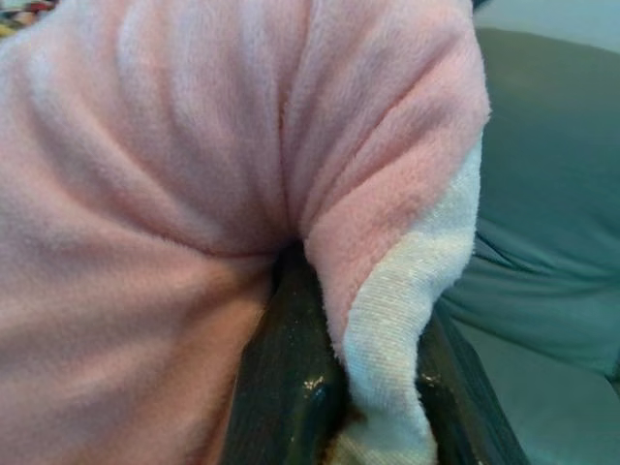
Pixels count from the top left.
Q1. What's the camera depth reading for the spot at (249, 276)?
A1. 87 mm

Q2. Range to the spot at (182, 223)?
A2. 79 mm

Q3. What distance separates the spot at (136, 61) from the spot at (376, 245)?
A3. 56 mm

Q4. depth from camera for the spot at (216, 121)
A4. 74 mm

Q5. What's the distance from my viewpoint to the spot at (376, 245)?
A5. 61 mm

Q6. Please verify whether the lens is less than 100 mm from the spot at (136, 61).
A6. yes

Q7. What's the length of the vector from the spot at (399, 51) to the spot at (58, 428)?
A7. 87 mm

